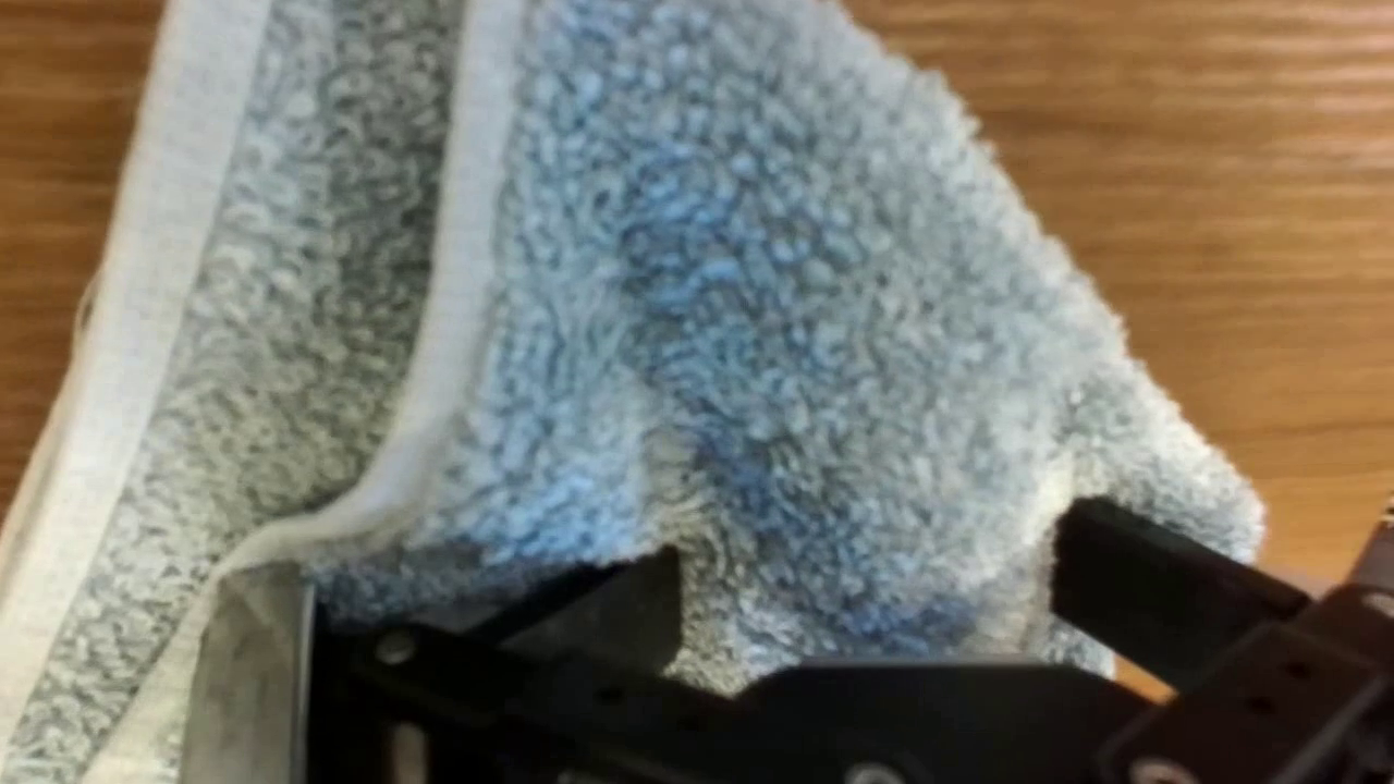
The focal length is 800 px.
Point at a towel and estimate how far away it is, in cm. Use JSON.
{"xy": [719, 384], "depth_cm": 11.2}
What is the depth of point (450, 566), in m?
0.106
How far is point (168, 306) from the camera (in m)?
0.088
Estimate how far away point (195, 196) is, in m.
0.085
